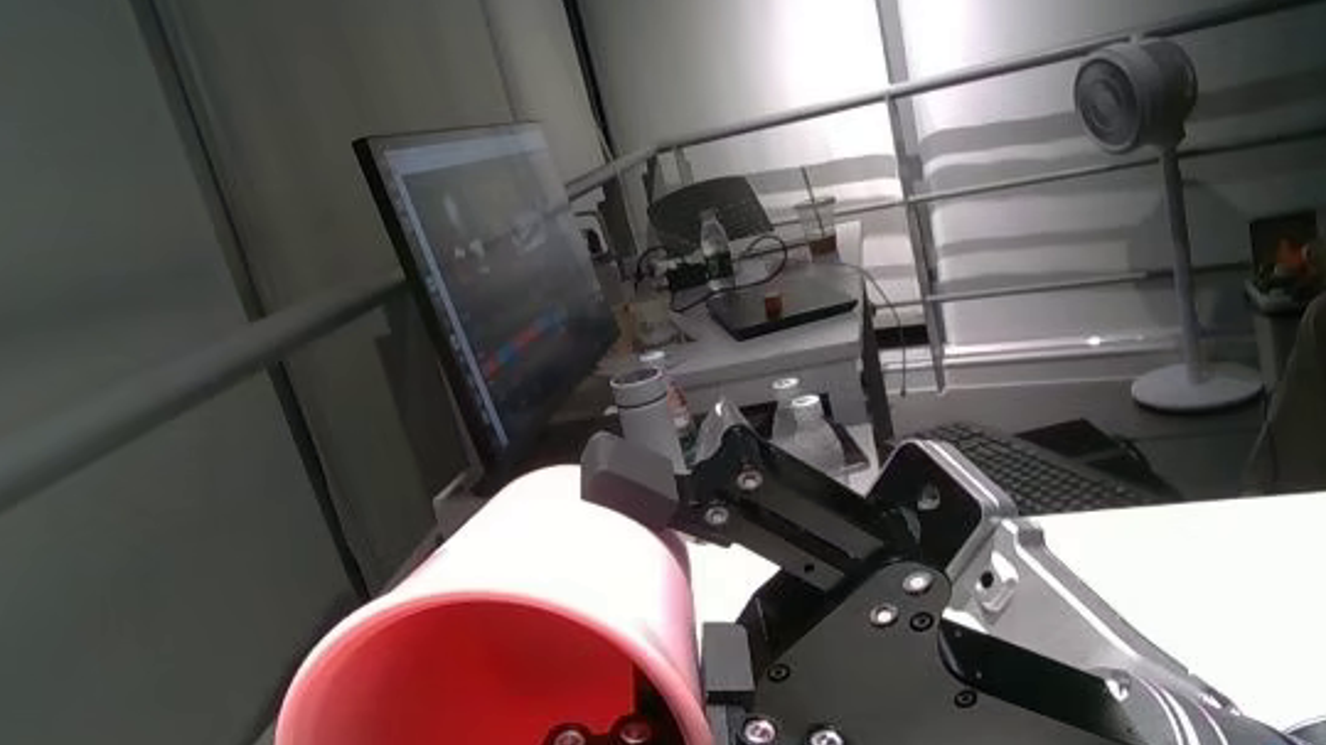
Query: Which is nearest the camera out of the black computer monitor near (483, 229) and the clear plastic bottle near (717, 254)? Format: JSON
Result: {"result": "black computer monitor"}
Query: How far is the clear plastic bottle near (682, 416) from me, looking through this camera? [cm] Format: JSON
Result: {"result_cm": 121.7}
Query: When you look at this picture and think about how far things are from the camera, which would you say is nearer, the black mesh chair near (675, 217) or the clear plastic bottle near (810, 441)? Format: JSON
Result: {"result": "clear plastic bottle"}
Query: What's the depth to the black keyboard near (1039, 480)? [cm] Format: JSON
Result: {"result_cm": 114.8}
